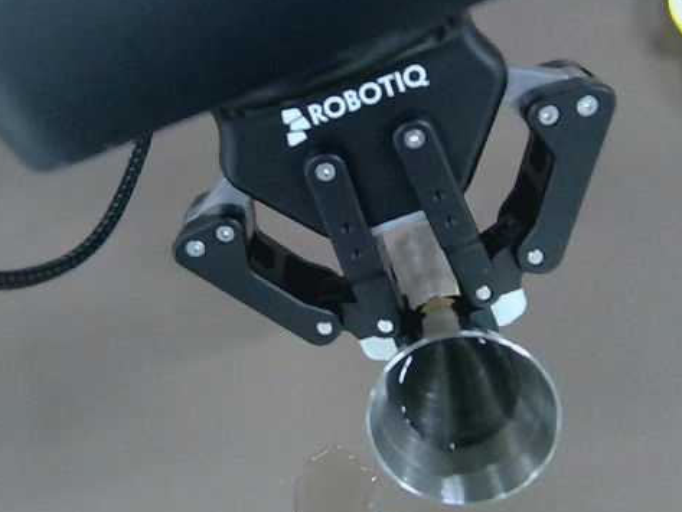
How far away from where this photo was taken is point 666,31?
14.77 inches

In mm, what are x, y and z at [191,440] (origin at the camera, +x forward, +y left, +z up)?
(381, 84, -104)

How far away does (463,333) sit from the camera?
0.575ft

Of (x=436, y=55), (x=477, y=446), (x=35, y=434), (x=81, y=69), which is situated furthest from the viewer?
(x=35, y=434)

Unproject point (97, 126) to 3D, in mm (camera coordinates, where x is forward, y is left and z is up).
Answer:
(94, 35, 18)

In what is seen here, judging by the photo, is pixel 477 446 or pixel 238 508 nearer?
pixel 477 446

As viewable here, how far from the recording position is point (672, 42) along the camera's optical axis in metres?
0.37

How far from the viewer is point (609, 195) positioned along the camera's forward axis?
36.6 centimetres

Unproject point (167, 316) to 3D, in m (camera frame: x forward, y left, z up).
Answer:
(0.394, 0.102, -0.035)

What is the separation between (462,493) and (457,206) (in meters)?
0.07

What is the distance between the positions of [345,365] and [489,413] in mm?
192

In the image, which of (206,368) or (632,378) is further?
(206,368)

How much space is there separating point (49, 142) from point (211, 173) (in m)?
0.31

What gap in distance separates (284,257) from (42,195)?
27.2cm

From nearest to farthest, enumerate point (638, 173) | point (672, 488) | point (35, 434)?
1. point (672, 488)
2. point (638, 173)
3. point (35, 434)

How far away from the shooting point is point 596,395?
1.155ft

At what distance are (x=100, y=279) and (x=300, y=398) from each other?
5.60 inches

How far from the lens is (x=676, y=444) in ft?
1.12

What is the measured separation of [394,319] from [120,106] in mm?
126

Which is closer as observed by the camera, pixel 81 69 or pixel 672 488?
pixel 81 69

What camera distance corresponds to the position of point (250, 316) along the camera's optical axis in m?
0.39

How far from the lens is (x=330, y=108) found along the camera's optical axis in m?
0.17

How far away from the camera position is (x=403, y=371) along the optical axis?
0.18m
